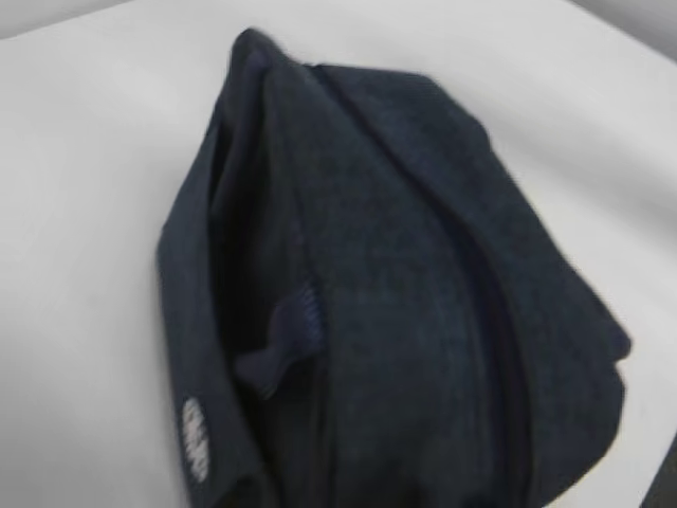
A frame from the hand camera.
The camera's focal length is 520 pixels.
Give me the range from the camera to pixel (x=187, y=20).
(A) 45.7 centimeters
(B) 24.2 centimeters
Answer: A
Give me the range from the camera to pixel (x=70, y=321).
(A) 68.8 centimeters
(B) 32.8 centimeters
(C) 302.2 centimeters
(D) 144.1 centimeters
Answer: B
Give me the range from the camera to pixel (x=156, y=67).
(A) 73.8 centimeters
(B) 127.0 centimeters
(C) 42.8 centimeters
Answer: C
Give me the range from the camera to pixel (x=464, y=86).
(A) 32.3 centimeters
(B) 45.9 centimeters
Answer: B
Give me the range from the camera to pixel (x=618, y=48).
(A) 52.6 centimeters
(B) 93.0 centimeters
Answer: A
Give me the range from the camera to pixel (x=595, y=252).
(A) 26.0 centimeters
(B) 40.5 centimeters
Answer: B
